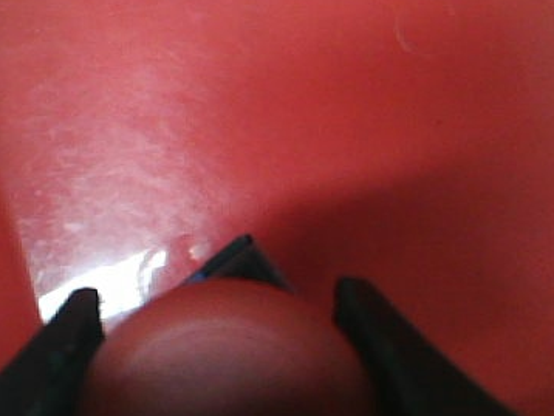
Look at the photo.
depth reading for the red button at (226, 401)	8.8 cm
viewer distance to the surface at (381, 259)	18.9 cm
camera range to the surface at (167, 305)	9.3 cm
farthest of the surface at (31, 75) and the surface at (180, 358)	the surface at (31, 75)
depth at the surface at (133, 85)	18.7 cm
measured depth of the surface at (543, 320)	18.8 cm
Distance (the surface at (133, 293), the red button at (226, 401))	10.1 cm
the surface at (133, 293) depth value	18.6 cm
